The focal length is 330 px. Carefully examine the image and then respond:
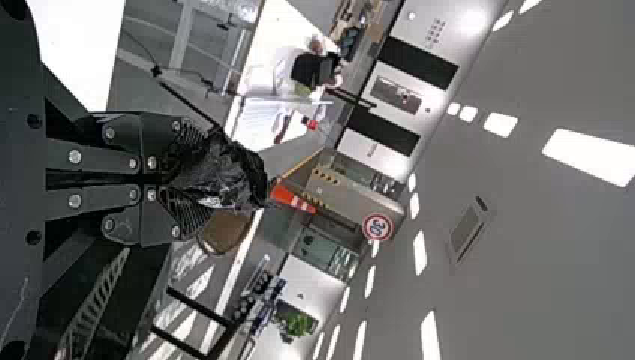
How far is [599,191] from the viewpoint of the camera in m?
2.294

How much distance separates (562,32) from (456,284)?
3513 mm

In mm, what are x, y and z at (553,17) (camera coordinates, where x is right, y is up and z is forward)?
(3430, 2353, 4685)

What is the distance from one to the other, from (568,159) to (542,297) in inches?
48.54

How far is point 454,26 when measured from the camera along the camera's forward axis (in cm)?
816.7

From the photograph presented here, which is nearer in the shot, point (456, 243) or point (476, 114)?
point (456, 243)

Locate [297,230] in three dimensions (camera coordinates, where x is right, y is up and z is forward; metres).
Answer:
(-0.639, -1.582, 9.913)

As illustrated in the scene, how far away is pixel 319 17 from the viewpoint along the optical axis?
3501mm

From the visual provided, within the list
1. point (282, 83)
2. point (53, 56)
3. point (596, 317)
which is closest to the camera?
point (53, 56)

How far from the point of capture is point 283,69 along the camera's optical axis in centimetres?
133.1

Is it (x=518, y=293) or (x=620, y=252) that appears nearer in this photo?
(x=620, y=252)

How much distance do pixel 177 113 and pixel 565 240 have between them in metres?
2.881

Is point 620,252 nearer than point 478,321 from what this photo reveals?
Yes

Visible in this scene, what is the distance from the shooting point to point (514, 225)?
3136 mm

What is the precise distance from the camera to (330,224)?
985.7cm

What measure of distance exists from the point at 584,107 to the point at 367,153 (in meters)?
6.282

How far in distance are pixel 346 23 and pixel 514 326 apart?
4130 mm

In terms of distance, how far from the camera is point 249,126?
124.0 centimetres

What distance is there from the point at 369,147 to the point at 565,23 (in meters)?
5.345

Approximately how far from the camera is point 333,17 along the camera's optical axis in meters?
3.932

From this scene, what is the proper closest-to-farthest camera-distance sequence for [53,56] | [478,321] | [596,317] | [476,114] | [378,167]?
[53,56] < [596,317] < [478,321] < [476,114] < [378,167]

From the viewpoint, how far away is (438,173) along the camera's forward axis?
6.695 m

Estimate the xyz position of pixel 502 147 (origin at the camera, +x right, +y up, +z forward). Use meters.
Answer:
(2.422, 0.403, 4.240)
